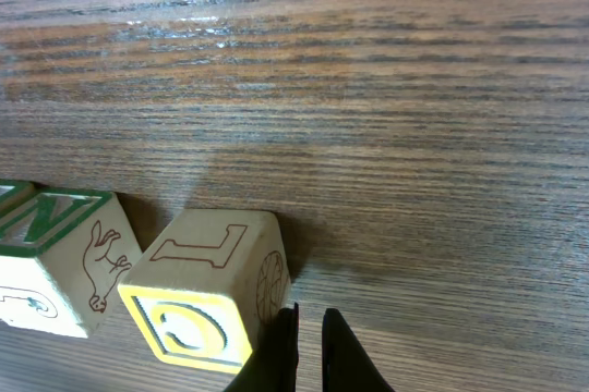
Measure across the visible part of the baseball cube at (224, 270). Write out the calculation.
Actual size ≈ 4.8 cm
Endpoints: (156, 354), (271, 213)
Apparent size = √((271 − 156)² + (354 − 213)²) = 182 px
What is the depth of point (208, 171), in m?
0.092
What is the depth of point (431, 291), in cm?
9.9
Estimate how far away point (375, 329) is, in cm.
11.3
